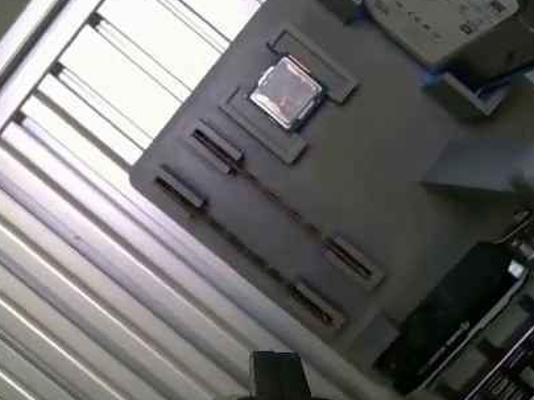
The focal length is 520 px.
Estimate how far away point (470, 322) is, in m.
0.256
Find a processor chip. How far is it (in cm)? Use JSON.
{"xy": [288, 93], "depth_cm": 30.8}
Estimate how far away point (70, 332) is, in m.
0.343
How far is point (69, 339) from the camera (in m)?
0.344
